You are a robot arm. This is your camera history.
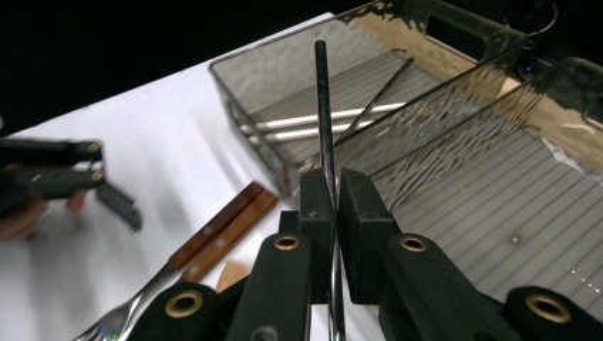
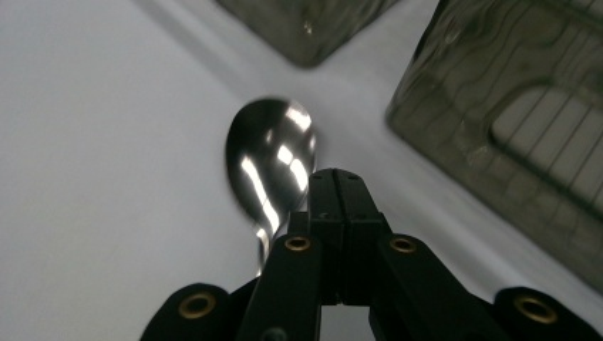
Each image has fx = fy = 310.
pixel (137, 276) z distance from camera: 111 mm
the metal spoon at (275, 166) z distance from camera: 110 mm
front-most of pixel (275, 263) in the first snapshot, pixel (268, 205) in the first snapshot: Pixel (275, 263) in the first snapshot
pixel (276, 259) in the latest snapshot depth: 64 mm
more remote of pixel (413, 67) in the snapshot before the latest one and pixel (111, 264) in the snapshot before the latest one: Pixel (413, 67) in the snapshot before the latest one
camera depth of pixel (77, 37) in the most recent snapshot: 152 mm
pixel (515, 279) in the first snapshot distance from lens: 222 mm
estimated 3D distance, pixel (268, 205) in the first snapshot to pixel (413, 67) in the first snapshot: 262 mm
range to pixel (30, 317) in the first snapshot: 232 mm
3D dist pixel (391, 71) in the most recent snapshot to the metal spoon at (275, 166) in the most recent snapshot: 85 mm
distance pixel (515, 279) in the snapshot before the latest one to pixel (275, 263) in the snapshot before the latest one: 234 mm
